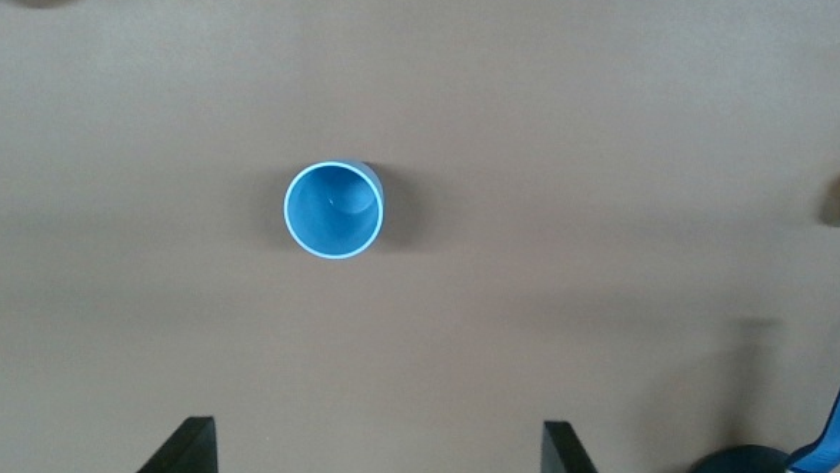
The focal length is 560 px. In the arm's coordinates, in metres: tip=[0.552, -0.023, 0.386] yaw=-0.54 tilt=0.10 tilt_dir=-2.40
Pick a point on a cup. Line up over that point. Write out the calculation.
Cup: pixel (336, 200)
Where the gripper would land: (417, 208)
Error right in the image ~ -0.078 m
Error up in the image ~ 0.009 m
Image right, in the arm's axes = (cos(yaw), sin(yaw)) = (cos(-0.54), sin(-0.54)) = (0.858, -0.514)
Image up, in the arm's axes = (-sin(yaw), cos(yaw)) = (0.514, 0.858)
Move = error right * image right + error up * image up = -0.078 * (0.858, -0.514) + 0.009 * (0.514, 0.858) = (-0.062, 0.048) m
Target = tip + move = (0.552, -0.023) + (-0.062, 0.048) = (0.490, 0.025) m
Length of the move = sqrt((-0.062)**2 + 0.048**2) = 0.078 m
Lined up before moving (within 0.02 m)? 0.078 >= 0.02, so no
